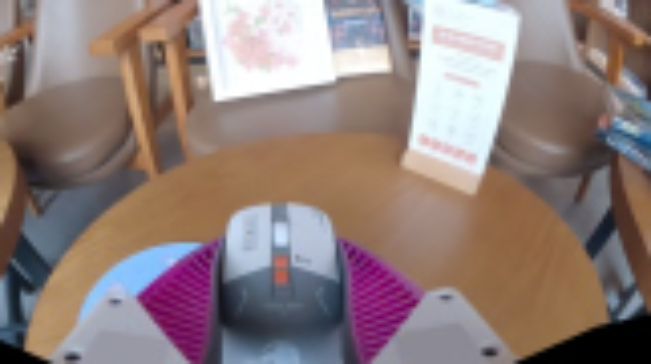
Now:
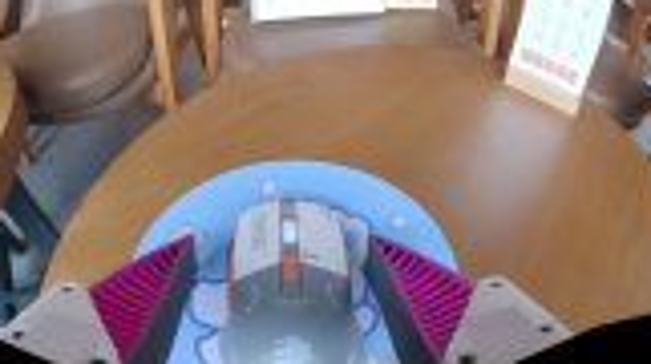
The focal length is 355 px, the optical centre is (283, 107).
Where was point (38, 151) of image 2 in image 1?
[44, 204]
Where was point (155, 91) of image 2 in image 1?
[138, 159]
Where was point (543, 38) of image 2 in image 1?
[438, 125]
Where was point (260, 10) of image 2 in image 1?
[218, 91]
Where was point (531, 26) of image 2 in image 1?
[425, 115]
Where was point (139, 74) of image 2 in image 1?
[122, 147]
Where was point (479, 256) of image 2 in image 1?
hidden
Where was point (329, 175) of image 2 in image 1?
hidden
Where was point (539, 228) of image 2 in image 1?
hidden
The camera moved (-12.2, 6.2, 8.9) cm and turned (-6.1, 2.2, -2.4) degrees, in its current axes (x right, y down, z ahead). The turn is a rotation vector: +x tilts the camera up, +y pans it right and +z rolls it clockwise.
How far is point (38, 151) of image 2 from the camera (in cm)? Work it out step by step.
Match in image 1: (44, 204)
Lens distortion: too large to triangulate
Depth ≈ 100.3 cm
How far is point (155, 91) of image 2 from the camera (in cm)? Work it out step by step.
Match in image 1: (138, 159)
Lens distortion: too large to triangulate
Depth ≈ 74.1 cm
